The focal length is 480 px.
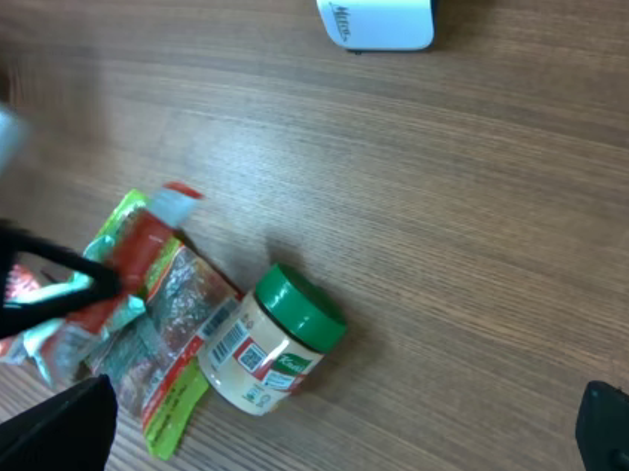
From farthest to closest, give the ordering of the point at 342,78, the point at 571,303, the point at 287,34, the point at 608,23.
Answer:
the point at 287,34, the point at 342,78, the point at 608,23, the point at 571,303

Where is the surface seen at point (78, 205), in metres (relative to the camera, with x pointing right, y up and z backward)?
(-0.227, 0.029, -0.480)

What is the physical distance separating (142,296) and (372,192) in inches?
8.05

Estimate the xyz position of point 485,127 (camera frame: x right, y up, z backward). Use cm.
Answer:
(12.8, 8.1, -34.9)

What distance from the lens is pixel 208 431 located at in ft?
1.217

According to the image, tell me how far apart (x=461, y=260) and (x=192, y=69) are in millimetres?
317

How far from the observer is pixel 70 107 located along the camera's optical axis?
520 mm

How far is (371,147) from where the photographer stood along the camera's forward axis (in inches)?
14.94

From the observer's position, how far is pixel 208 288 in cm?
38.1

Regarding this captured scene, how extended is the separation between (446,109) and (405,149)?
44 millimetres

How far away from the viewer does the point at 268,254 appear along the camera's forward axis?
0.390 metres

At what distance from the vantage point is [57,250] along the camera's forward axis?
29.0 centimetres

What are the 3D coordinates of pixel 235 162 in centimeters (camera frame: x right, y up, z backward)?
(-6.8, 6.4, -42.5)

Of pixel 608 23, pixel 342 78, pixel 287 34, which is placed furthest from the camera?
pixel 287 34

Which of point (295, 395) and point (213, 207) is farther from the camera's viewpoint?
point (213, 207)

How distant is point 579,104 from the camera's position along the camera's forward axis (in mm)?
328

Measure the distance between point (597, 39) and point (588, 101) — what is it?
5.1cm

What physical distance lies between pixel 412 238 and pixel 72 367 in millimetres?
292

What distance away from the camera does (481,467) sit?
0.973 ft

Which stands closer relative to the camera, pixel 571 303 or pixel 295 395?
pixel 571 303

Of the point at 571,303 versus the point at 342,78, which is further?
the point at 342,78

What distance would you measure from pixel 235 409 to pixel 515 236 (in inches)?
9.42

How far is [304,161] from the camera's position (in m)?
0.399
